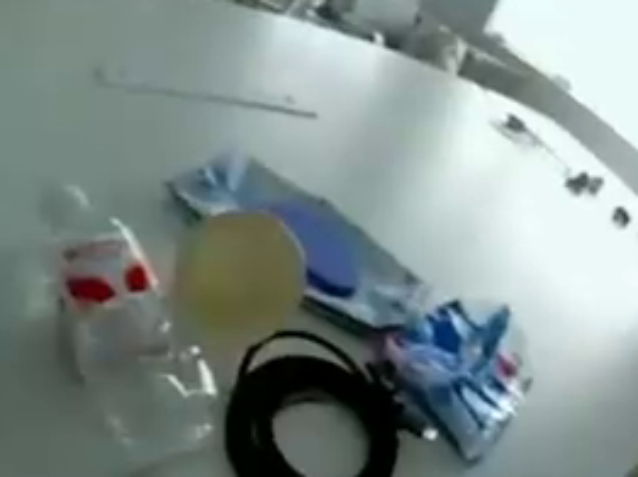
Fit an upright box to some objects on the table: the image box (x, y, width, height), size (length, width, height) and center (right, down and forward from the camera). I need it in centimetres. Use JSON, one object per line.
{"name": "clear plastic bottle", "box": [41, 185, 176, 282], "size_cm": [17.9, 6.1, 5.7], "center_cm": [-11.5, 3.1, 25.8]}

